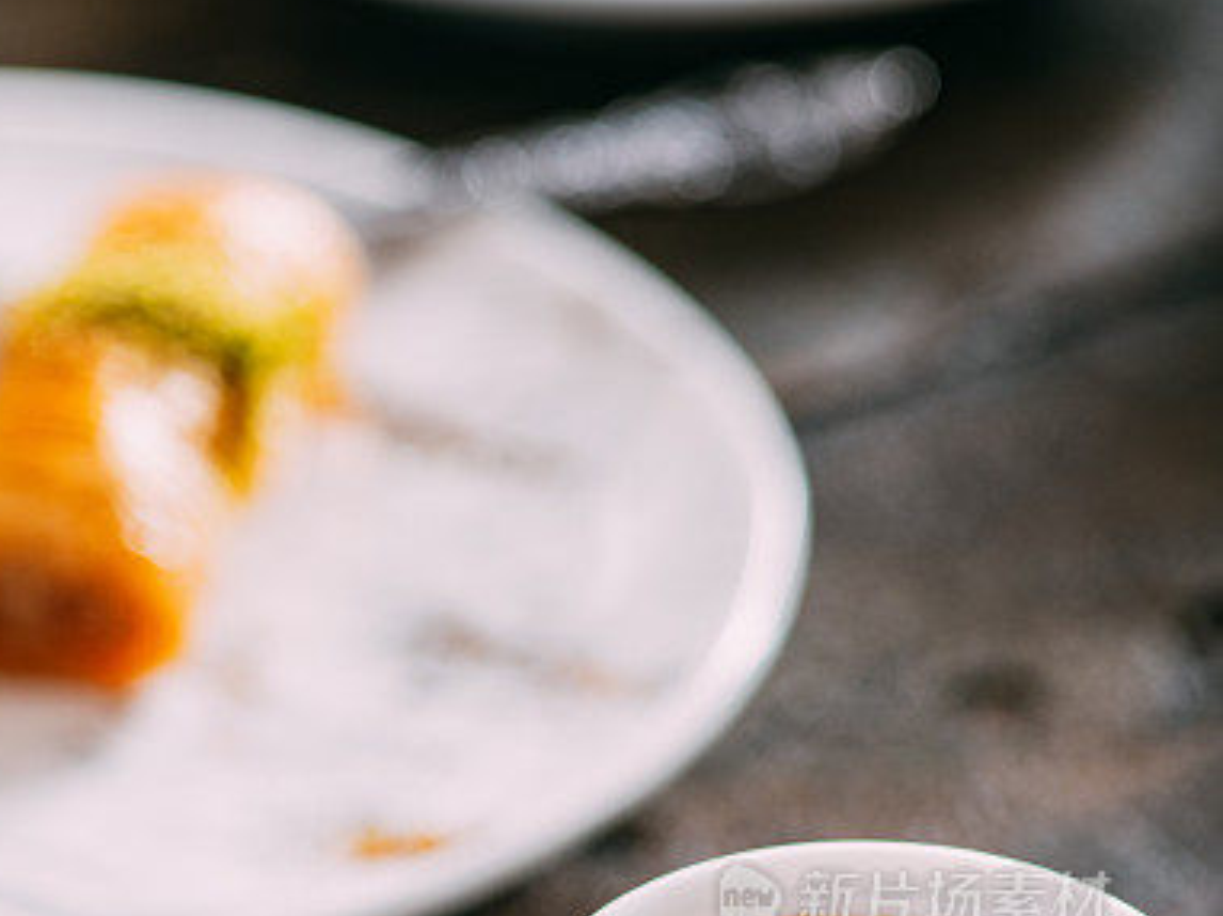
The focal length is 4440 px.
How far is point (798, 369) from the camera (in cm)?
64.5
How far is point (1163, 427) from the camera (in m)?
0.625
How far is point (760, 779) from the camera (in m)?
0.552
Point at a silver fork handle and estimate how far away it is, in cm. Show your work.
Pixel: (689, 142)
Edges: (388, 219), (933, 91)
Apparent span = √((933 − 388)² + (219 − 91)²) = 560 px
Real span ≈ 8.8 cm
Distance = focal length × real span ÷ apparent span = 4440 × 8.8 ÷ 560 = 69.8 cm
